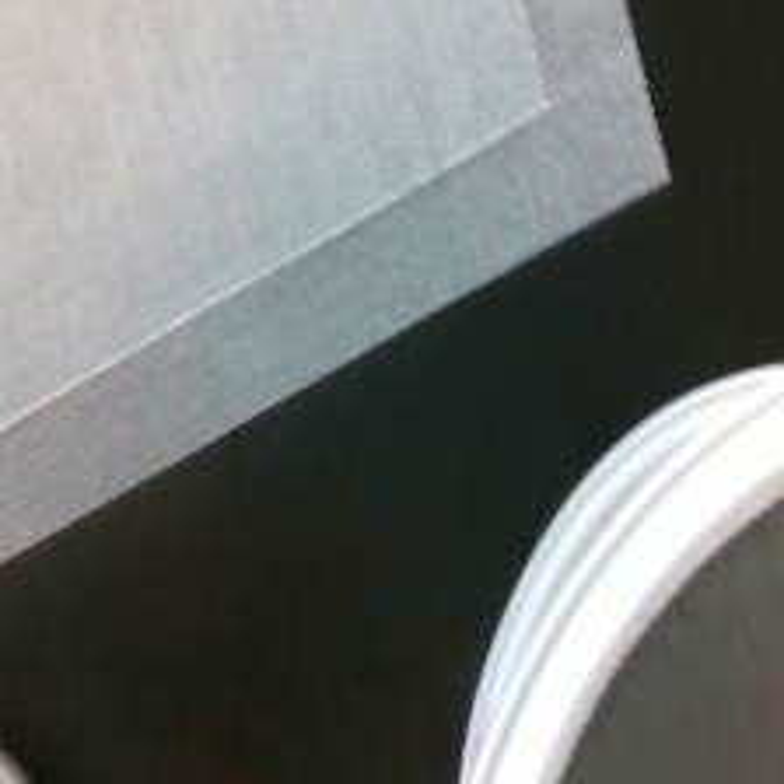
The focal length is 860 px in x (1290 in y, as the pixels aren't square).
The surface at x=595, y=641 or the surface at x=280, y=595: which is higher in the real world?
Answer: surface at x=595, y=641
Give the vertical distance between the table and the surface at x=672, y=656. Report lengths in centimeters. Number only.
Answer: 17.4
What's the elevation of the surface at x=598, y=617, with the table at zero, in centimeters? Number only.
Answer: 17.9
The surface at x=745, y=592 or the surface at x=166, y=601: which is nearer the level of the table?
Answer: surface at x=166, y=601
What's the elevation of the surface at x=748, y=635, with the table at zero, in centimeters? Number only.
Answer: 17.2
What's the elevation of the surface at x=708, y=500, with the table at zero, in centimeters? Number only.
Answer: 17.9
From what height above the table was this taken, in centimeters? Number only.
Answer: 40.6
